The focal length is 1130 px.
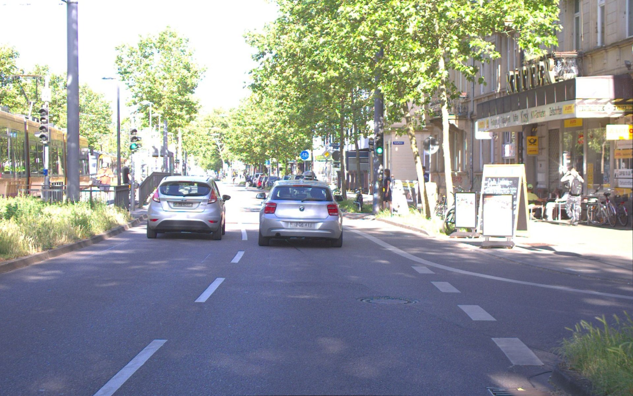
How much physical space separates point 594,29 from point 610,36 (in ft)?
3.16

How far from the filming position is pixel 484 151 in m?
52.1

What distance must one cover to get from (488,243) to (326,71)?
999 centimetres

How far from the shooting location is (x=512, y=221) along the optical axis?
24.2 meters

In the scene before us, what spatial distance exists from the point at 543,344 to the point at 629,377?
3.02 meters

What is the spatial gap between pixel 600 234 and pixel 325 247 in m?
9.28

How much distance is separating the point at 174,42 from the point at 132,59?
3.27m

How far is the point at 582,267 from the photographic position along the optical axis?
65.5 feet

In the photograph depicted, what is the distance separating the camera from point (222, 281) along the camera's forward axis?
16.1 meters

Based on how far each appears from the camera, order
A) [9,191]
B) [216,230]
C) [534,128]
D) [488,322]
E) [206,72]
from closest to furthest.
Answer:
1. [488,322]
2. [216,230]
3. [9,191]
4. [534,128]
5. [206,72]

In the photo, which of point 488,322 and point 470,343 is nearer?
point 470,343

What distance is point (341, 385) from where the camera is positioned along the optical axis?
832 centimetres

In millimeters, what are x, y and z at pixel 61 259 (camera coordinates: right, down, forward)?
(-4287, 1102, 19156)

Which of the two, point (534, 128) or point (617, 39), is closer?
point (617, 39)

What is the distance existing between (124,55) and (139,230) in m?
44.0

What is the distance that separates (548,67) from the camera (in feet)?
120

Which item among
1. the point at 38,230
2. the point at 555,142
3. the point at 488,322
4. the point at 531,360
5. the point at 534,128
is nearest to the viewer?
the point at 531,360

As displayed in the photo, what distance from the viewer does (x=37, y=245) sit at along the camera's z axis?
60.4 feet

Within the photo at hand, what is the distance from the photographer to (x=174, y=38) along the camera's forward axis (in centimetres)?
7301

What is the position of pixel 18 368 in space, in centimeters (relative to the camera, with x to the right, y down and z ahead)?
(-229, 134, 874)

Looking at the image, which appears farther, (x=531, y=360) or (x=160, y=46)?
(x=160, y=46)

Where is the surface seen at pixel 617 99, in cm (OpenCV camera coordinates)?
(858, -267, 3202)

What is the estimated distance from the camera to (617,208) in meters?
33.2
